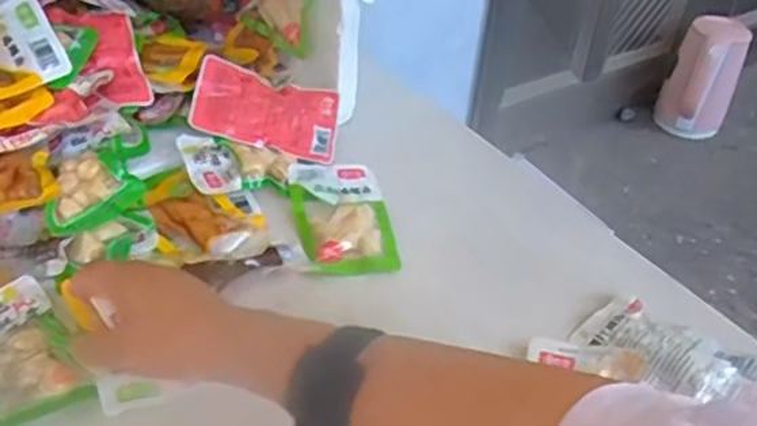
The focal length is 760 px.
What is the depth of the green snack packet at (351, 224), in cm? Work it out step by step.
Endpoints: (291, 165), (399, 269)
Physical size ≈ 13.3 cm
Size in pixels = √((399 − 291)² + (269 − 165)²) = 150 px
Depth = focal length × physical size / size in pixels = 760 × 13.3 / 150 = 67.4 cm
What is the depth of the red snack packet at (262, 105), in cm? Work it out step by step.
Endpoints: (194, 88), (336, 130)
Physical size ≈ 14.3 cm
Size in pixels = √((336 − 194)² + (130 − 88)²) = 148 px
Depth = focal length × physical size / size in pixels = 760 × 14.3 / 148 = 73.4 cm
